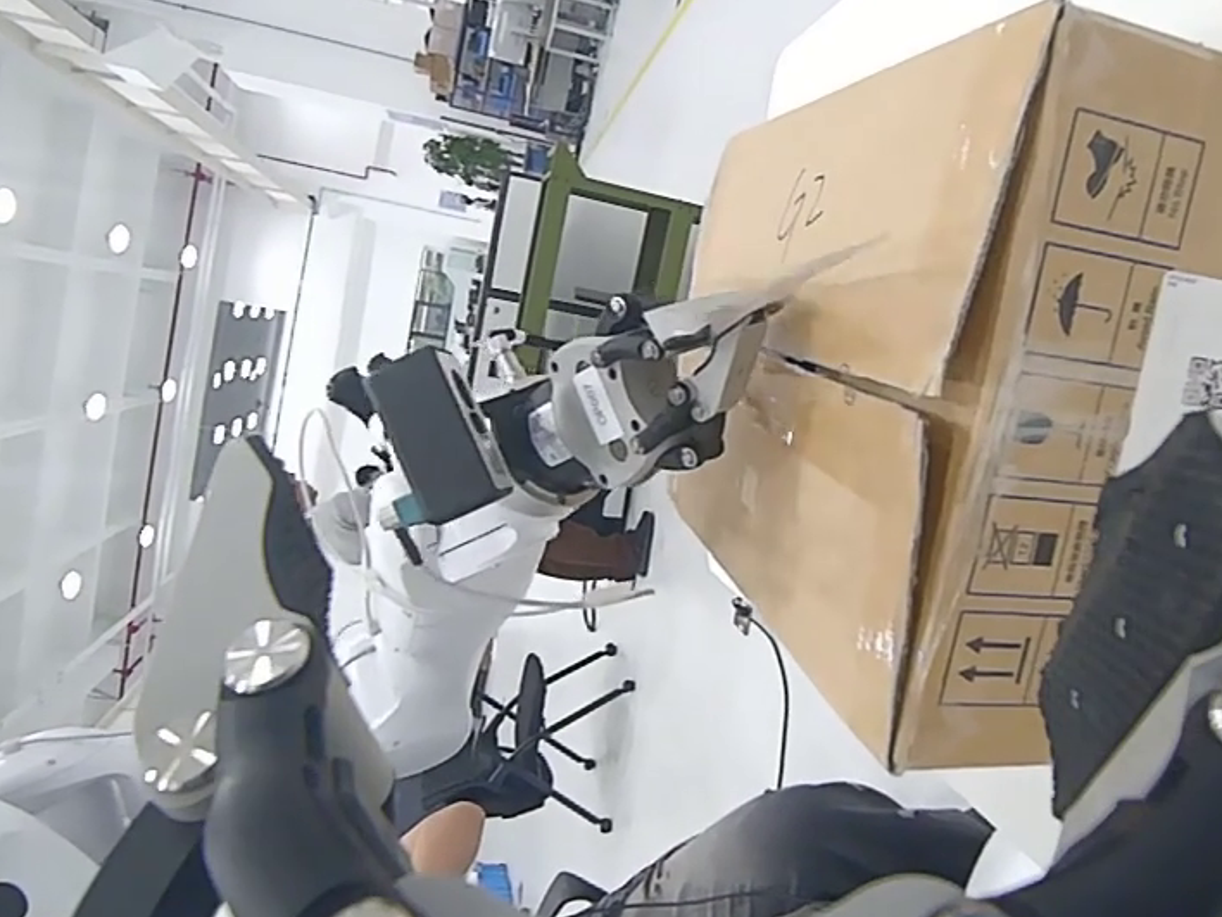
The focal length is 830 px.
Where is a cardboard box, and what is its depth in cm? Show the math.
Location: (1103, 225)
Endpoints: (893, 763), (1129, 26)
Apparent size = sqrt((1129 - 893)^2 + (763 - 26)^2) = 774 px
Real size: about 24.4 cm
Depth = focal length * real size / apparent size = 830 * 24.4 / 774 = 26.2 cm
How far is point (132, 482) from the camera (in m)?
6.237
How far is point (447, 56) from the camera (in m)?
5.617
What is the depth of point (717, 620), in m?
2.679
